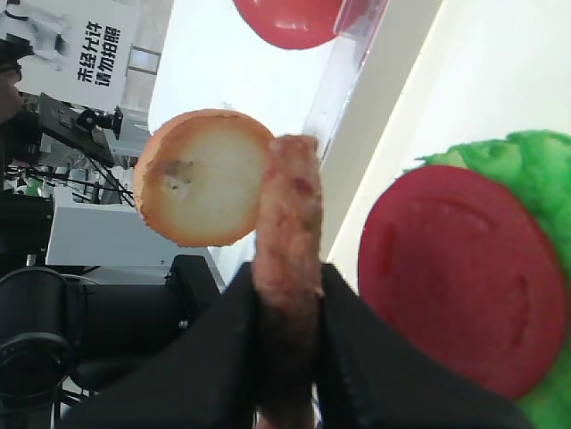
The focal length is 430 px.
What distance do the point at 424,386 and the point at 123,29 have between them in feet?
7.89

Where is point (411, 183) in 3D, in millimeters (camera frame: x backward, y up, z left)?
(-166, 7, -47)

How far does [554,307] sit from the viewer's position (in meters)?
0.12

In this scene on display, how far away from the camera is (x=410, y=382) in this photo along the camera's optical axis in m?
0.06

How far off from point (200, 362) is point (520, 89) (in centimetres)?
15.8

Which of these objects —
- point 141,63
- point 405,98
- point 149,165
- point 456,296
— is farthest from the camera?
point 141,63

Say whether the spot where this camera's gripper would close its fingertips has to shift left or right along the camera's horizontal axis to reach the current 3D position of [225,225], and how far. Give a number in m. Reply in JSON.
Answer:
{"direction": "left", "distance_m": 0.041}

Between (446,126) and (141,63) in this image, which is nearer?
(446,126)

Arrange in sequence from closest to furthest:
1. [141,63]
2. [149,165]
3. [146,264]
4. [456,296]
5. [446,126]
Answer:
[456,296] → [446,126] → [149,165] → [146,264] → [141,63]

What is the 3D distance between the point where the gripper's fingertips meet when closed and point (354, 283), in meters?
0.12

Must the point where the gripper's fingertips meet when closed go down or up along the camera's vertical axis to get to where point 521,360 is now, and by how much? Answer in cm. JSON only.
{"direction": "down", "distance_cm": 2.2}

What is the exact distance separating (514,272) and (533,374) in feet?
0.10

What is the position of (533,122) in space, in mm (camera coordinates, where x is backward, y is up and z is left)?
(-163, 29, -91)

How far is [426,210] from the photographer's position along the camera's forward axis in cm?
16.0

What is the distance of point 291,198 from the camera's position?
0.09 meters

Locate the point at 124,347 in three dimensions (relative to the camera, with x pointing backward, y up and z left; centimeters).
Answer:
(-37.5, -12.5, 14.0)

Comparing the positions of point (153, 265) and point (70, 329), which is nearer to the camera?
point (70, 329)

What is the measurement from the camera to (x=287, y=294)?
0.09 metres

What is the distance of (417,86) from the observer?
212mm

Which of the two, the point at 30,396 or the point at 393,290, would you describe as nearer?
the point at 393,290

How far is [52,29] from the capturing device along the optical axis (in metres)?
2.00

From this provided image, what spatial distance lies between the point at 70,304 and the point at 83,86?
2055mm

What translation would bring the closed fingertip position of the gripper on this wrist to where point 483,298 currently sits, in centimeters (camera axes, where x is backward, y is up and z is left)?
(-1.7, -0.6, -6.2)

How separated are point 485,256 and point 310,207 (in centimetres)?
7.6

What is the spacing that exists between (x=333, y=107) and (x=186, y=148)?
8.9cm

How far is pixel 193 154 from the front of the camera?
0.26 meters

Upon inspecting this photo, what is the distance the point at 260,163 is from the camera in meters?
0.28
